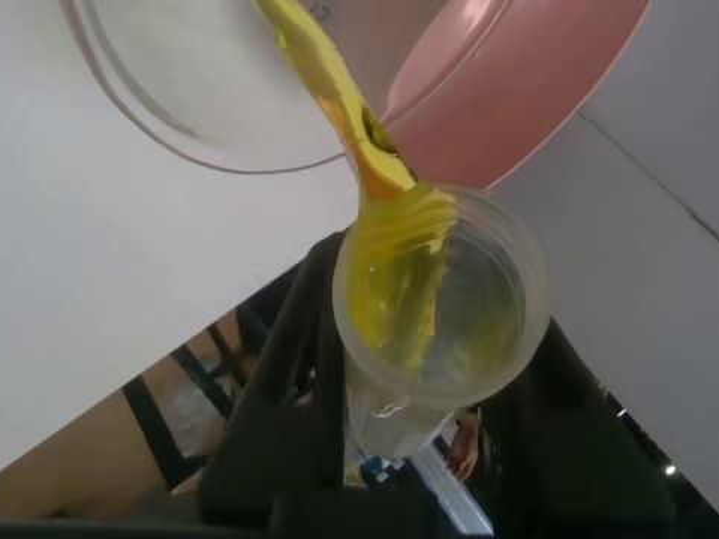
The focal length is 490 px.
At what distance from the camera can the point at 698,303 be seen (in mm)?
384

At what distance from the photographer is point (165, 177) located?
0.726ft

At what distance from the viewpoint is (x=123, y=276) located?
257mm

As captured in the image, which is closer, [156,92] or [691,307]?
[156,92]

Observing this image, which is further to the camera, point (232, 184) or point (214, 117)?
point (232, 184)

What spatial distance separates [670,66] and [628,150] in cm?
8.3

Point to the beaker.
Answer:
(190, 90)

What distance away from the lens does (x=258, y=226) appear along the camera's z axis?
0.978 ft

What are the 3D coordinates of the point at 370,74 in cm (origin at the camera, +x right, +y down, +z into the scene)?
(0.4, -6.5, 16.3)

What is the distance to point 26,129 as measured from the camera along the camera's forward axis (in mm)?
166

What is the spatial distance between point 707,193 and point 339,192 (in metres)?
0.249

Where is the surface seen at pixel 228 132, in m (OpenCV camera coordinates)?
(-0.060, -0.062, 0.223)

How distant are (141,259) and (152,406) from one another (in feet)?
2.166

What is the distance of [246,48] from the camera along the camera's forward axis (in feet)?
0.635

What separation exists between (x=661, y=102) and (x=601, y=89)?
50 mm

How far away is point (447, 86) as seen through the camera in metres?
0.257

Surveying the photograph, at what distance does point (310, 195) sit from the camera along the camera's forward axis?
30.7cm

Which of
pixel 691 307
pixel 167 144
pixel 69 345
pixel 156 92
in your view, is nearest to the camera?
pixel 156 92
